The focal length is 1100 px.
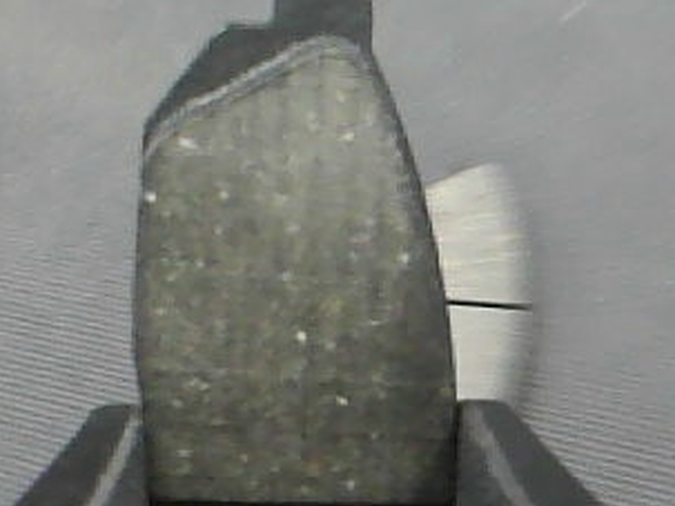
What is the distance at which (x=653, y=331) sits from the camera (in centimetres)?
33.0

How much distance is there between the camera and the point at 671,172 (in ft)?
1.155

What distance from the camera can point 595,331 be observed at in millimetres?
333

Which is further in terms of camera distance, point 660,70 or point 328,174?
point 660,70

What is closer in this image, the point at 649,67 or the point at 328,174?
the point at 328,174

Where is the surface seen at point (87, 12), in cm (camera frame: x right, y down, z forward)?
(-9.7, -9.4, 42.1)

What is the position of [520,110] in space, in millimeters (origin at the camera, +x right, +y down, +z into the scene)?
(61, -48, 371)

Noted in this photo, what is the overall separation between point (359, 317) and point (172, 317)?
0.77 inches

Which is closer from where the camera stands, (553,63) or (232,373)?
(232,373)

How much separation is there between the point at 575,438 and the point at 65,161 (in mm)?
200

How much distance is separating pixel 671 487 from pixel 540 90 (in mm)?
137

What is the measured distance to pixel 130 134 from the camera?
1.289 ft

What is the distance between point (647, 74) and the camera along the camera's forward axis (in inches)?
14.55

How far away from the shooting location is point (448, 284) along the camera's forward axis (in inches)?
13.03

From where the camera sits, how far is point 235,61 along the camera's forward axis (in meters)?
0.115

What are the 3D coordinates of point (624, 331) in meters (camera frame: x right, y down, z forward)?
(0.085, 0.023, 0.332)

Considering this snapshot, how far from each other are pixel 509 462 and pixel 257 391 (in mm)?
27

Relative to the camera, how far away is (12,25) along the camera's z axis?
1.393 feet

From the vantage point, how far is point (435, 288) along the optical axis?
0.384ft

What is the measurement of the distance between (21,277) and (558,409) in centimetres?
18.3

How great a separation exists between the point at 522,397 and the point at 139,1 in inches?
8.38
